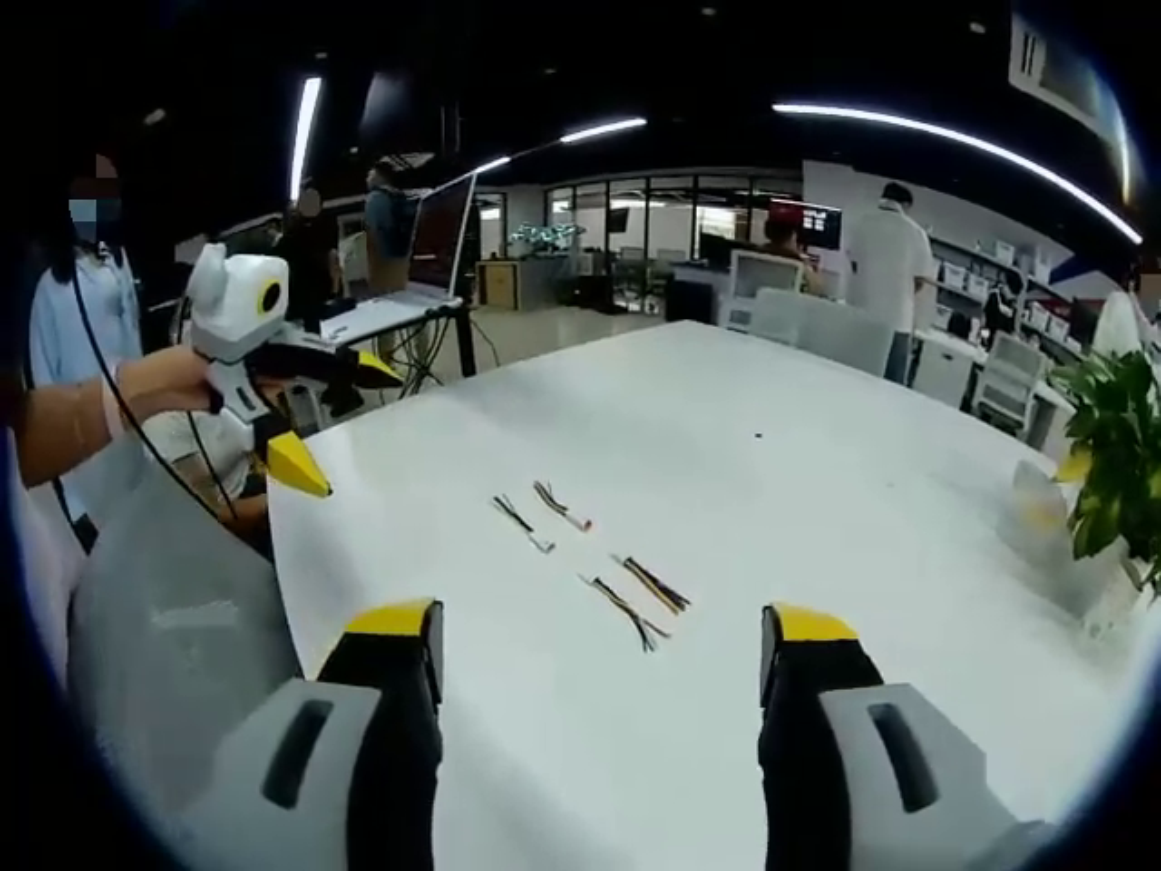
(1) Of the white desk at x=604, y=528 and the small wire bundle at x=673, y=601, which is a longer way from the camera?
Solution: the white desk
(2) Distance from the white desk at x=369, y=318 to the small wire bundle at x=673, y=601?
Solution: 69.3 cm
